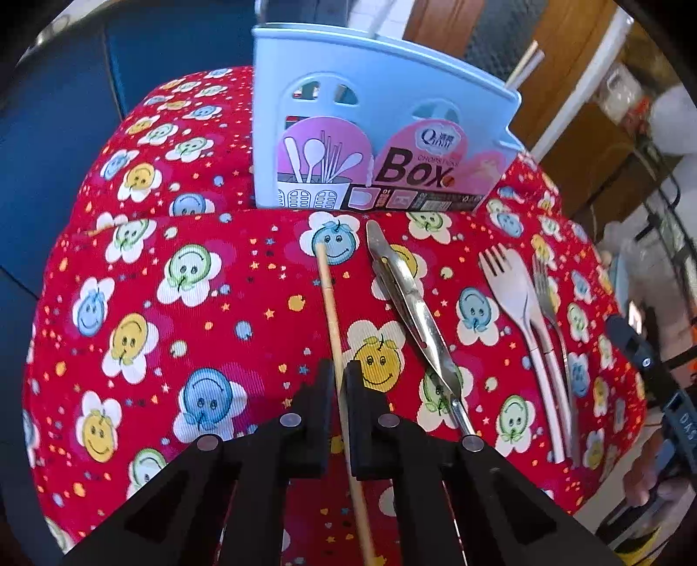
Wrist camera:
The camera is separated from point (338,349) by 127 millimeters.
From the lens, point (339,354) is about 125 millimeters away.
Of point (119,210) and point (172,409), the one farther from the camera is point (119,210).
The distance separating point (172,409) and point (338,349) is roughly 88 millimeters.
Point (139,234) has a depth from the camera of 134 millimeters.
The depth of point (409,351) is 137 millimeters.
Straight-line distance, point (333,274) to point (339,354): 46 millimeters.
